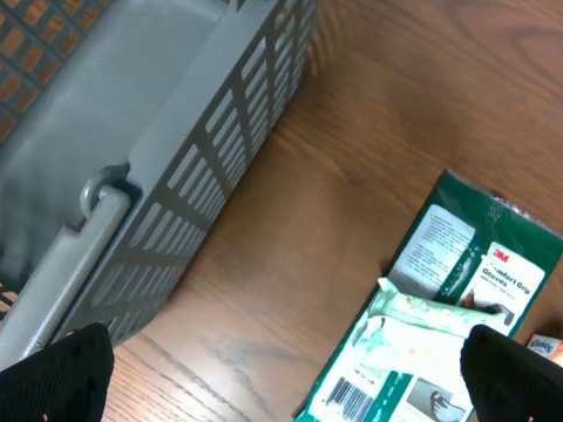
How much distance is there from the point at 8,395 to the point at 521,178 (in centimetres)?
46.3

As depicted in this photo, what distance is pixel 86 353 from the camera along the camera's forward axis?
8.8 centimetres

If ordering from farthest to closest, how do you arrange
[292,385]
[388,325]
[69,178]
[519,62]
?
[519,62] → [69,178] → [292,385] → [388,325]

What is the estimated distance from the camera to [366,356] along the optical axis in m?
0.354

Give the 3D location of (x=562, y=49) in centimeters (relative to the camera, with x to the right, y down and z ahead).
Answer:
(32.7, -18.8, 43.7)

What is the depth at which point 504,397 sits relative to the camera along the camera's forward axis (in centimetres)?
7.9

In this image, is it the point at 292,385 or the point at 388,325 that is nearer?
the point at 388,325

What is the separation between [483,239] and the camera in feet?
1.254

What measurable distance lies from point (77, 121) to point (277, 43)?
0.919 feet

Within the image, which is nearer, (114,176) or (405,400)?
(114,176)

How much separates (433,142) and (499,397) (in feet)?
1.233

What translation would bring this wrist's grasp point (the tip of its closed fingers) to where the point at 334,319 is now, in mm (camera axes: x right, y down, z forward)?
(54, 75, 288)

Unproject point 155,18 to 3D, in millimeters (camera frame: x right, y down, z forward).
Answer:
(-144, -220, 432)

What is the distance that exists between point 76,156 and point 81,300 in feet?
1.019

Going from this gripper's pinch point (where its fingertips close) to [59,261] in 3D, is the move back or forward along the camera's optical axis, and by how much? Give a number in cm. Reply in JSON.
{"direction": "forward", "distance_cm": 3.8}

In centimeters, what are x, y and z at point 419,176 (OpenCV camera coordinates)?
(14.9, -3.7, 41.0)

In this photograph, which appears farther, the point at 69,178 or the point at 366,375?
the point at 69,178

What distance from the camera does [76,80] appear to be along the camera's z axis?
0.419 metres

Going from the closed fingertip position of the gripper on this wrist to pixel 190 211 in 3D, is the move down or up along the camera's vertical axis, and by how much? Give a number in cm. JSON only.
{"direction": "up", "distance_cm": 3.3}

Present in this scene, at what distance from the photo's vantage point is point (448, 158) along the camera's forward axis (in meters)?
0.413

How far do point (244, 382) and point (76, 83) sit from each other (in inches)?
14.39

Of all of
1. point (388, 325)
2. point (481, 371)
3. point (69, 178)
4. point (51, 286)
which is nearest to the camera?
point (481, 371)

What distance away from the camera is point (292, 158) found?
418 millimetres

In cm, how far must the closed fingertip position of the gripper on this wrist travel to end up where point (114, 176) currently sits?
8.6

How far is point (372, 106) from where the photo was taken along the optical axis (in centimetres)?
42.8

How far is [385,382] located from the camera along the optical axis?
35.7cm

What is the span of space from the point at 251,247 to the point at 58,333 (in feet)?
0.883
